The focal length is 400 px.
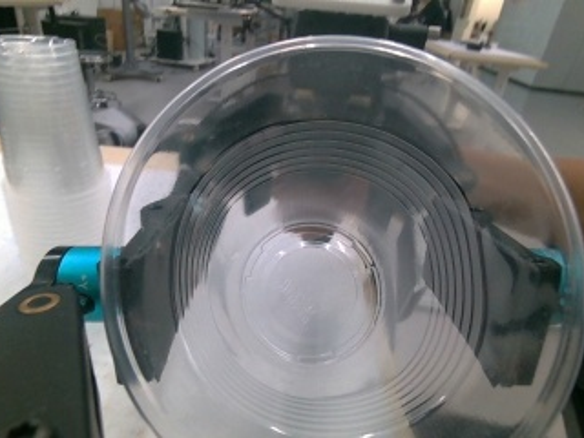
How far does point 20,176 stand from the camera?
0.813 ft

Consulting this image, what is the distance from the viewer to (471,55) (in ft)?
8.39

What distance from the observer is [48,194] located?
10.02 inches

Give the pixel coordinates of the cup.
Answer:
[318, 302]

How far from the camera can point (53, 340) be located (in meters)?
0.06

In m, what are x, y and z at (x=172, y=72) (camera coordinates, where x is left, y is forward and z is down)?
(1.362, 4.442, -1.672)

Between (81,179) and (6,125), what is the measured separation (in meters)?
0.05

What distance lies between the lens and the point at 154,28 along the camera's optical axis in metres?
4.22

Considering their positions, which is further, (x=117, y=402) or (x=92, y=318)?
(x=117, y=402)

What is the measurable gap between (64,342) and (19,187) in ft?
0.80

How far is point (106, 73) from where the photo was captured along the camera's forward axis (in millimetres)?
3511

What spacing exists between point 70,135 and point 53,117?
0.01 metres

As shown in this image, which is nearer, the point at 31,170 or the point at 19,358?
the point at 19,358

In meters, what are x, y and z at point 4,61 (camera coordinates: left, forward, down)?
(0.165, 0.219, -0.091)

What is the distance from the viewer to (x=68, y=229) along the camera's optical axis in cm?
26.8

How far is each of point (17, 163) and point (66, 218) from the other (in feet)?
0.15

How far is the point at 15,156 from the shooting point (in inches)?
9.56
